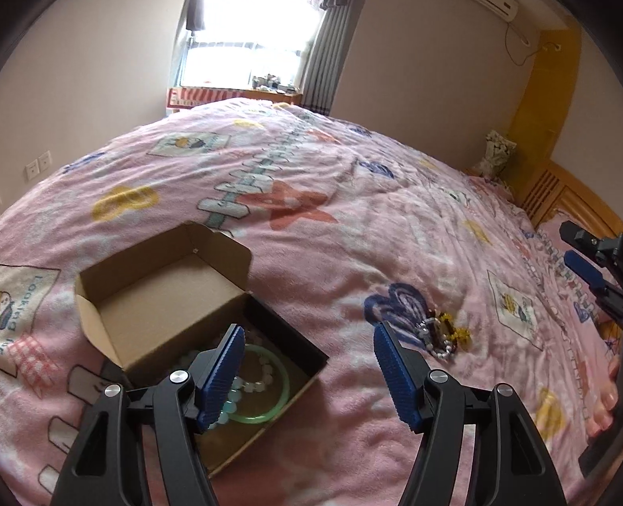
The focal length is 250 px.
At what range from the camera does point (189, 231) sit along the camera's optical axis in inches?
10.65

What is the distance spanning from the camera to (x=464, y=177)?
1158 mm

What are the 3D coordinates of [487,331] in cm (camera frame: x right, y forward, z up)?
(29.3, 31.3, -12.4)

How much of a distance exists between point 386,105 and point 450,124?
1.753 ft

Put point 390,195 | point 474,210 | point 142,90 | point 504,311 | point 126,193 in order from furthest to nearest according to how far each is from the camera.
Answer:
point 142,90, point 474,210, point 390,195, point 504,311, point 126,193

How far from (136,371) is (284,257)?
22.0cm

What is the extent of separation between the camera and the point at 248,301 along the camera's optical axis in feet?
0.75

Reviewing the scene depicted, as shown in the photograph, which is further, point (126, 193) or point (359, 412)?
point (126, 193)

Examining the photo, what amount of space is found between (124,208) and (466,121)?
217.1cm

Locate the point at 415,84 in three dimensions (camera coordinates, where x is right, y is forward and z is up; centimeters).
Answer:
(78.9, 142.0, 130.5)

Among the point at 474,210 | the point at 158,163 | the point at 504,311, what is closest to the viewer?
the point at 504,311

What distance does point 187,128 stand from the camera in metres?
0.60

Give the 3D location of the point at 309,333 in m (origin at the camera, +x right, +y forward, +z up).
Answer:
(-0.002, 0.250, -0.086)

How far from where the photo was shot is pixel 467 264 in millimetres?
443

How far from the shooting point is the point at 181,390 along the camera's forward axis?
2.48 inches

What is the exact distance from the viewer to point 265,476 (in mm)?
131

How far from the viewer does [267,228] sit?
355 mm

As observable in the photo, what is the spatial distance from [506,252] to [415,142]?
1415 mm

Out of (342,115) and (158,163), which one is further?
(342,115)

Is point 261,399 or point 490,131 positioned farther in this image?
point 490,131

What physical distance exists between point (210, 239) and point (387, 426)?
279 millimetres

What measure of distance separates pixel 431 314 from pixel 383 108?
180.4 centimetres

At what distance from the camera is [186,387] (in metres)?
0.07
